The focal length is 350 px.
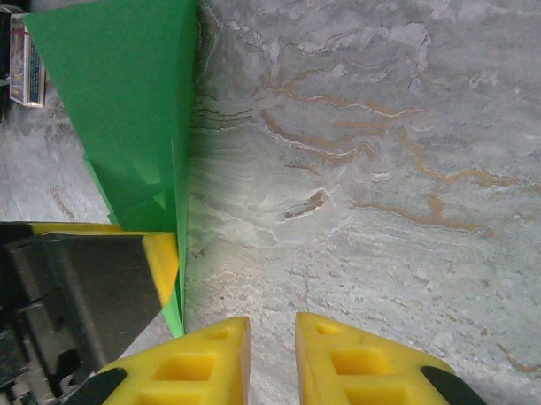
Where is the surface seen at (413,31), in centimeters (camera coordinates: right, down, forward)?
(4.8, -5.8, 11.5)

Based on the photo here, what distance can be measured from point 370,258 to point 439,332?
0.033 meters

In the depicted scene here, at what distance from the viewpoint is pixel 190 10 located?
0.185 m

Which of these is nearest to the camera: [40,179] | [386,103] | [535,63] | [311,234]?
[535,63]

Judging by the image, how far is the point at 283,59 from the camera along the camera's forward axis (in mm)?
152

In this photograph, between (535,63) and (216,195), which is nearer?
(535,63)

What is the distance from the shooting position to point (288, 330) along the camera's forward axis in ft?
0.522

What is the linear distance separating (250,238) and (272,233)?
0.015 m

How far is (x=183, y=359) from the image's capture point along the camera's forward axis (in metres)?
0.071

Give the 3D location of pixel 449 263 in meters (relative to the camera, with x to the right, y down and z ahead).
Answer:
(0.058, 0.020, 0.112)

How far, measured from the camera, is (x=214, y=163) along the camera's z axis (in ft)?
0.613

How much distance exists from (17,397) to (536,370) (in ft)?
0.545

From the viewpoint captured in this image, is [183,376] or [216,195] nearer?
[183,376]

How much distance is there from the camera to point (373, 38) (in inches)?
4.91

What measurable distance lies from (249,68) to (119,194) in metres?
0.094

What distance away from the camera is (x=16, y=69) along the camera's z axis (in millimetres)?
363

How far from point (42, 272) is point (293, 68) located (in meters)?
0.130

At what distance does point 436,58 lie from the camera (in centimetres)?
11.1

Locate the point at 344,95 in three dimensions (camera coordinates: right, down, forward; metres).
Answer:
(0.029, -0.041, 0.134)

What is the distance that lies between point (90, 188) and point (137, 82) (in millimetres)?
156

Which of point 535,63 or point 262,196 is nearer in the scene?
point 535,63

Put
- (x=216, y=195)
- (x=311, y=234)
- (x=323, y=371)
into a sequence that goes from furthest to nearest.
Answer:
(x=216, y=195) > (x=311, y=234) > (x=323, y=371)

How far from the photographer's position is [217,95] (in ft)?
0.598
